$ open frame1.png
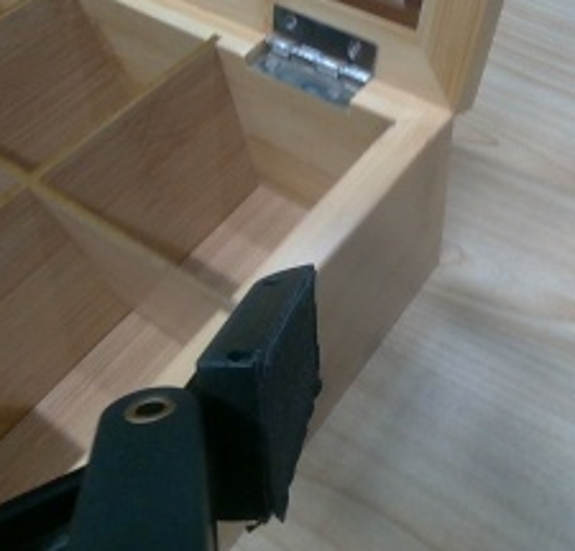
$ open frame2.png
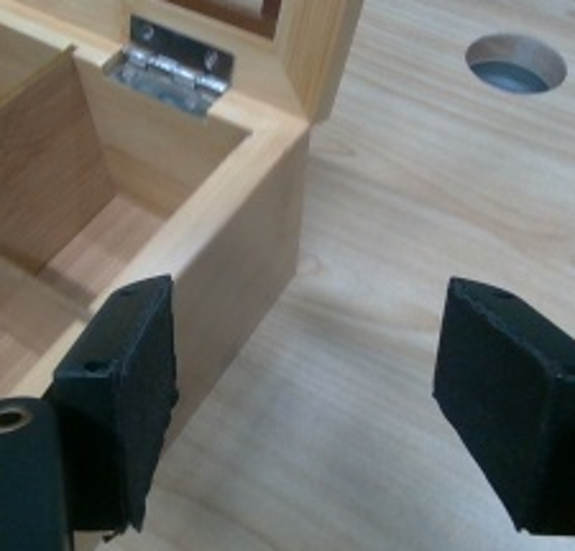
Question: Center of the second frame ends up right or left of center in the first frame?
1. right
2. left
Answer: 1

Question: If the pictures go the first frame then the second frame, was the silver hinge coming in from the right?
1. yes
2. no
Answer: 1

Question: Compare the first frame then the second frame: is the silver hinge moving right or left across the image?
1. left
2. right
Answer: 1

